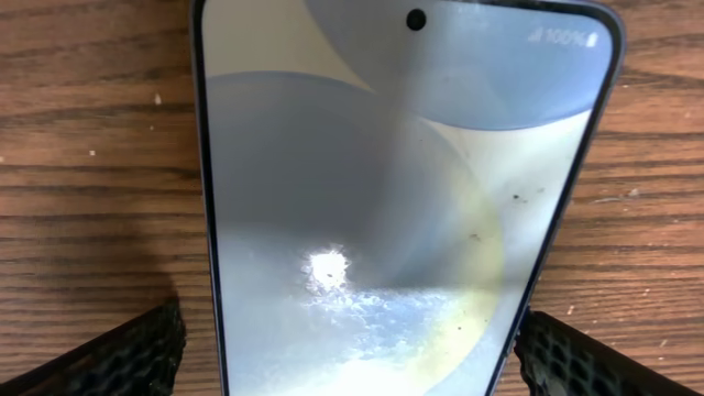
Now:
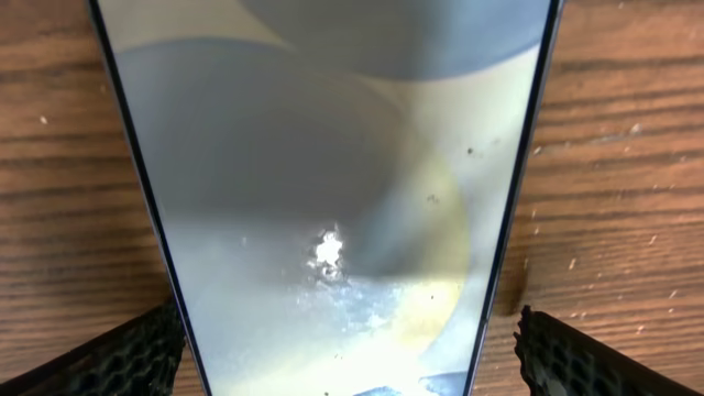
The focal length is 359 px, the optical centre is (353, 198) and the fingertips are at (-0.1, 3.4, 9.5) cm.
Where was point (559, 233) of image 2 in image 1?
[560, 281]
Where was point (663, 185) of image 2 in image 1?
[658, 243]
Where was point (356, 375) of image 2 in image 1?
out of view
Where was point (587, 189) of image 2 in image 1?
[588, 243]
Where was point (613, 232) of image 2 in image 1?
[610, 283]
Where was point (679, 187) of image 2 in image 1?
[672, 246]
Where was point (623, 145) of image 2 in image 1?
[622, 206]
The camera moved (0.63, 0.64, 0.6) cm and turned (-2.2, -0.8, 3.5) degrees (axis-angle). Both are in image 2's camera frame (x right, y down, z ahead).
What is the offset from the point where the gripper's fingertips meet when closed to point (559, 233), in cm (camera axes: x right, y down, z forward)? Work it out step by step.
In image 1: (560, 281)
Lens distortion: small
Without the rotation = (560, 281) rotated by (2.2, 0.8, -3.5) degrees = (569, 254)
Parallax in y = 254 - 233 = 21 px
Pixels from centre = 254 - 198 = 56 px
Depth = (focal length * move down - pixels from centre * move ahead) / parallax = (359 * 0.64 - 56 * 0.6) / 21 = (229.76 - 33.6) / 21 = 196.16 / 21 = 9.3 cm
Right of the camera = (x - centre x) * depth / focal length = (559 - 353) * 9.3 / 359 = 5.3 cm
Down from the camera = (y - centre y) * depth / focal length = (233 - 198) * 9.3 / 359 = 0.9 cm
From the fingertips = (right, down, depth) - fingertips = (5.3, 0.9, 9.3) - (-0.1, 3.4, 9.5) = (5.4, -2.5, -0.2) cm
Between the fingers? no
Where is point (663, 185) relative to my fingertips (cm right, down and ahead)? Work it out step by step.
In image 1: (658, 243)
Lens distortion: small
Without the rotation = (658, 243) rotated by (2.2, 0.8, -3.5) degrees = (668, 211)
Parallax in y = 211 - 185 = 26 px
Pixels from centre = 211 - 198 = 13 px
Depth = (focal length * move down - pixels from centre * move ahead) / parallax = (359 * 0.64 - 13 * 0.6) / 26 = (229.76 - 7.8) / 26 = 221.96 / 26 = 8.5 cm
Right of the camera = (x - centre x) * depth / focal length = (663 - 353) * 8.5 / 359 = 7.3 cm
Down from the camera = (y - centre y) * depth / focal length = (185 - 198) * 8.5 / 359 = -0.3 cm
From the fingertips = (right, down, depth) - fingertips = (7.3, -0.3, 8.5) - (-0.1, 3.4, 9.5) = (7.4, -3.7, -1.0) cm
Between the fingers? no
